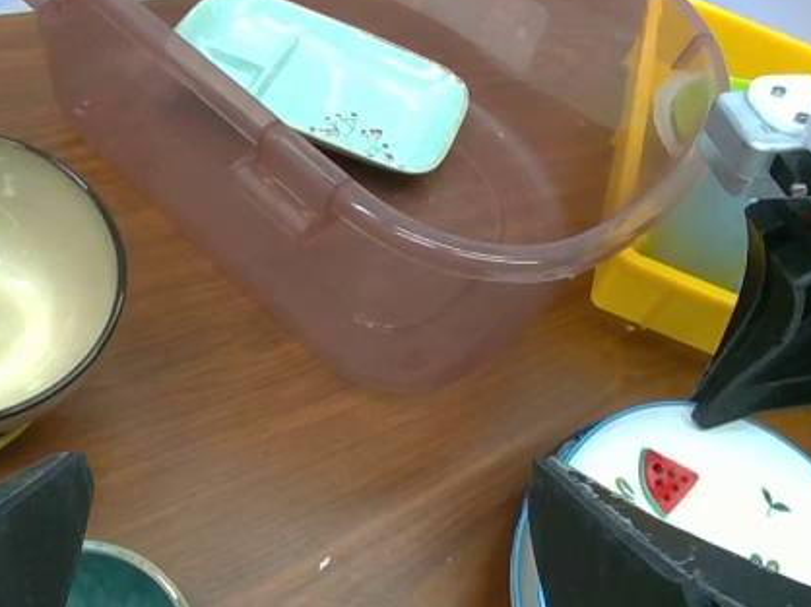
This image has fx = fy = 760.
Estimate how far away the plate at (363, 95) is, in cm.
57.5
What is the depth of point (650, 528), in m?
0.104
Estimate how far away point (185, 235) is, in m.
0.480
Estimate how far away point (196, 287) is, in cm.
46.1
